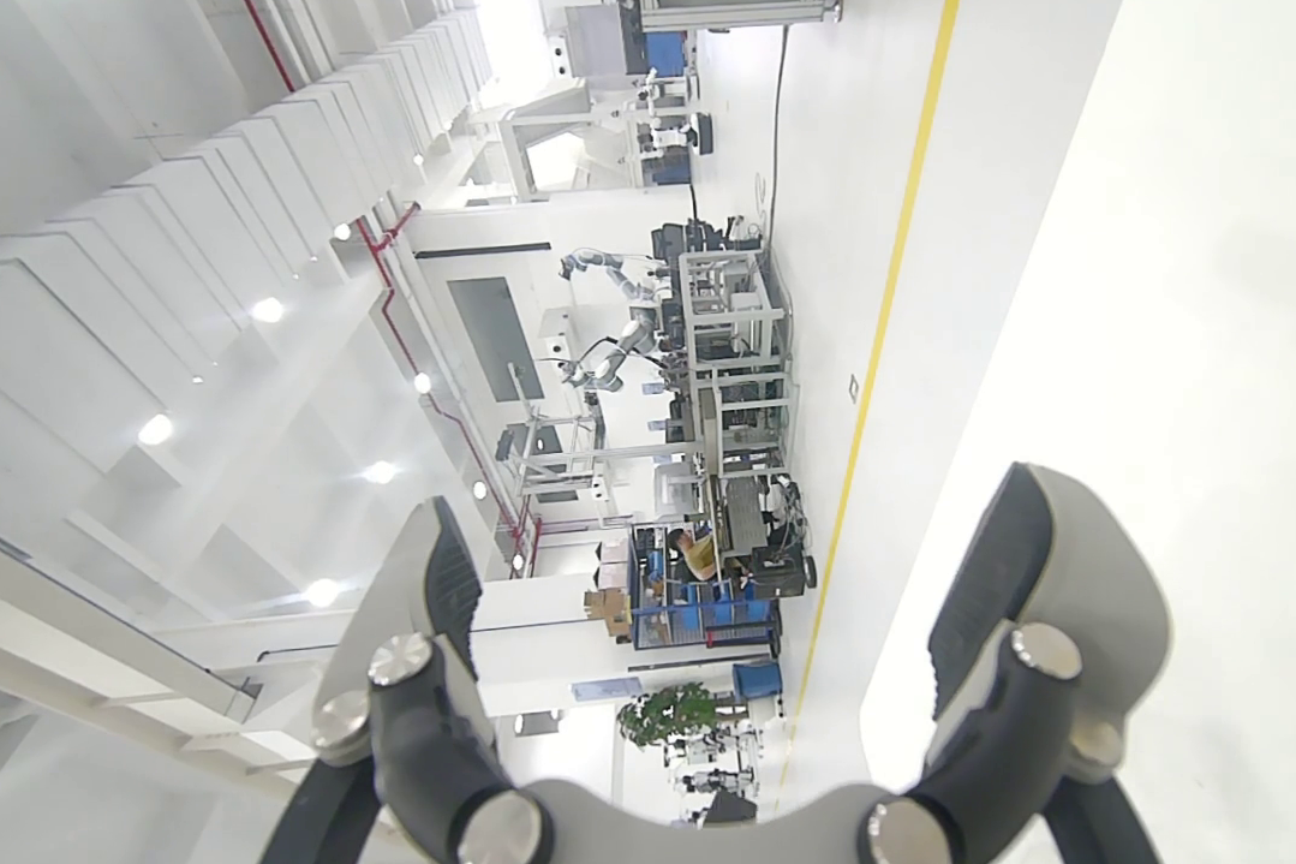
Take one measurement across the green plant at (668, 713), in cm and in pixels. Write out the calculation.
Physical span: about 105.6 cm
Edges: (620, 730), (713, 699)
Apparent span = sqrt((713 - 620)^2 + (730 - 699)^2) = 98 px
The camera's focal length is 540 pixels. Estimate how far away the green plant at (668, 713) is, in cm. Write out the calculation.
Depth = focal length * physical span / apparent span = 540 * 105.6 / 98 = 581.9 cm
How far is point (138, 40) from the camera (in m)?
3.431
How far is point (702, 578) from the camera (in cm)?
490.8
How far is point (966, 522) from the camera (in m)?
0.451
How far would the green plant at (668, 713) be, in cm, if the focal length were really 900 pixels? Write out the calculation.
Depth = focal length * physical span / apparent span = 900 * 105.6 / 98 = 969.8 cm
